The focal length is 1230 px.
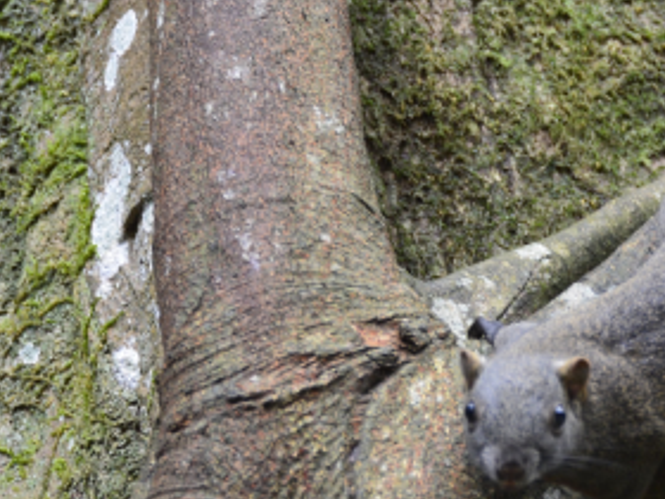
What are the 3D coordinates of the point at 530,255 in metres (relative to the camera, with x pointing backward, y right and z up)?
(-3.51, 0.57, -0.02)

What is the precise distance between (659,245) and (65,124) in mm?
2000

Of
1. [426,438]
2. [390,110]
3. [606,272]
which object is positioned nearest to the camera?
[426,438]

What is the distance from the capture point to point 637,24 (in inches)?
181

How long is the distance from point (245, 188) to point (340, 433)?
643 millimetres

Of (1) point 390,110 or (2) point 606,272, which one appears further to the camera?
(1) point 390,110

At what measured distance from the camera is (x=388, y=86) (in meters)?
4.39

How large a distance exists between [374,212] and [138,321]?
915mm

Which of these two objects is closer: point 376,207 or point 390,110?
point 376,207

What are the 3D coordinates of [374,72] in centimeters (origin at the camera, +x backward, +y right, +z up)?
(-441, 15, 63)

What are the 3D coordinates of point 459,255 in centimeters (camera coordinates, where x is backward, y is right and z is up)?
(-425, 44, -2)

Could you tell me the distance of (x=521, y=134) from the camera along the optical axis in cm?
437

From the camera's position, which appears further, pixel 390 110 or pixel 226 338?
pixel 390 110

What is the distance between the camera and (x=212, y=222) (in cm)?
298

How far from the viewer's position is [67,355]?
13.0 feet

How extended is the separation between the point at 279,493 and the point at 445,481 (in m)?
0.36

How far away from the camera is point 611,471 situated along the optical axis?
9.68 ft

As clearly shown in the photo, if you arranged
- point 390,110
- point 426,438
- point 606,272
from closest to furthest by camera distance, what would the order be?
point 426,438 < point 606,272 < point 390,110

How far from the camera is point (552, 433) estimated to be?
288 centimetres

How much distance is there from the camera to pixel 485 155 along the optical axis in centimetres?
433

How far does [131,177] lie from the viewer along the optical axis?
3842 mm

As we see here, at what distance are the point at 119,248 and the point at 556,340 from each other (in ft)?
4.56

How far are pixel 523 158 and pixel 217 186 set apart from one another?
5.41 ft
